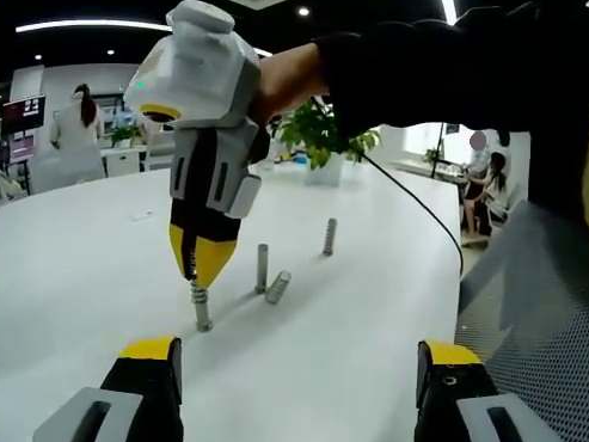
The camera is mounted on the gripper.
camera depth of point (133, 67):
380.1cm
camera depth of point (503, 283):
24.1cm
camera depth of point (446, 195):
112.7cm
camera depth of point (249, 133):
16.2cm
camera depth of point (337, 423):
13.7cm
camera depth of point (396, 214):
66.3cm
